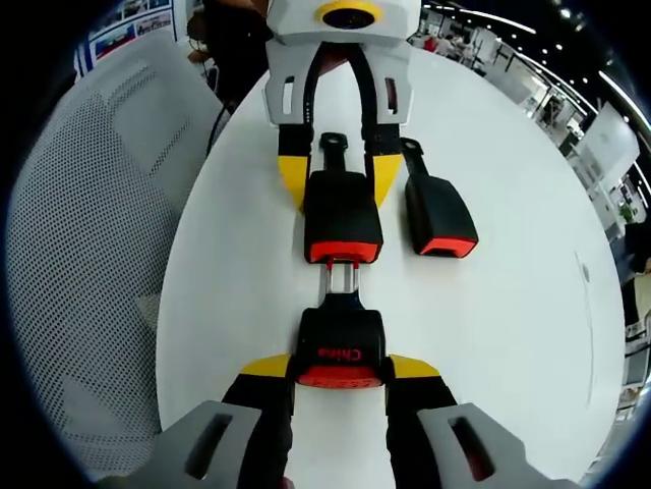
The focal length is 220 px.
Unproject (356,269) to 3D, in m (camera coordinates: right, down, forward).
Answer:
(0.018, 0.012, 0.156)

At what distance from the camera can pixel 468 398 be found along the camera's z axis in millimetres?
121

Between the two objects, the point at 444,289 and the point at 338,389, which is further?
the point at 444,289

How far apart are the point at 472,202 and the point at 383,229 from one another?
0.127 metres

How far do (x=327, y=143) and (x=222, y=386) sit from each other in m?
0.247

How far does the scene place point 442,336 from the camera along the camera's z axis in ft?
0.470

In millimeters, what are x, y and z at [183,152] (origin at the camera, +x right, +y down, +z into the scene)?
(-177, -119, 192)

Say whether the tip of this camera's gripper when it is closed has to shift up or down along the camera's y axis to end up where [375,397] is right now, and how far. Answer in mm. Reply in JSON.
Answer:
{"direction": "down", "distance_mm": 38}

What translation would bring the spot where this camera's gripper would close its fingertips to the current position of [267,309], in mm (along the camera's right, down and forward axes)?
(-50, -22, 18)

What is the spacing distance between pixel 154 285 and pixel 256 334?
12.2cm

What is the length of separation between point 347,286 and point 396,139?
0.382 ft

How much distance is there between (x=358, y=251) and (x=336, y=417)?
0.117 m

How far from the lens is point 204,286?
14.5 cm

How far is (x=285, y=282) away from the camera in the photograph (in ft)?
0.503

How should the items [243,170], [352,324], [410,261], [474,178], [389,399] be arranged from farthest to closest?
[474,178] > [243,170] > [410,261] > [352,324] > [389,399]

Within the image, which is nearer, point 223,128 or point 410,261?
point 410,261

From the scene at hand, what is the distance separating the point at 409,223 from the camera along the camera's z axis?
0.177 meters

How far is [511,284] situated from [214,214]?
301mm

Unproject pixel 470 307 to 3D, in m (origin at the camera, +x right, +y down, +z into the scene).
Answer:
(0.119, 0.047, 0.155)

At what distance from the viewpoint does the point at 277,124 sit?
0.130 meters

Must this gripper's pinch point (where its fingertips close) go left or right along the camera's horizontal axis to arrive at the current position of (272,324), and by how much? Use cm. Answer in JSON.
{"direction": "left", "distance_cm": 4.6}

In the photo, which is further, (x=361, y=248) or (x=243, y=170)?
(x=243, y=170)

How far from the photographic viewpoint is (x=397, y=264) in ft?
0.545

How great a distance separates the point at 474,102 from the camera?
0.398 m

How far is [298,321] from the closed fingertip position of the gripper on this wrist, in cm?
3.5

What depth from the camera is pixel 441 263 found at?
170mm

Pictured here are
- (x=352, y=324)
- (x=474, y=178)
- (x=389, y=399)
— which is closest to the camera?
(x=389, y=399)
